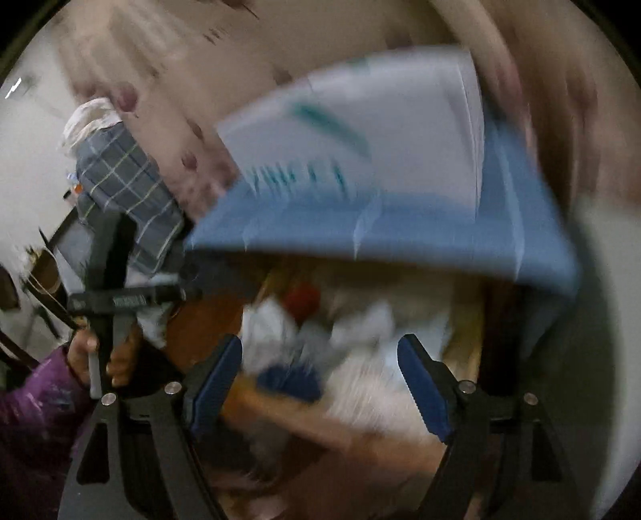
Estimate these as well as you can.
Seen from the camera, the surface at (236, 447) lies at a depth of 14.8 in.
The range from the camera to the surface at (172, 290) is 8.0 in.
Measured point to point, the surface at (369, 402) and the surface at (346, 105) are 13.9 in apart.
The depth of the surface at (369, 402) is 12.4 in.
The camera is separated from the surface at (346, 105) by 5.9 in.
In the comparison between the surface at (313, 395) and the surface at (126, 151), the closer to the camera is the surface at (313, 395).
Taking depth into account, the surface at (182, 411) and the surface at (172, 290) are 6.7 in apart.
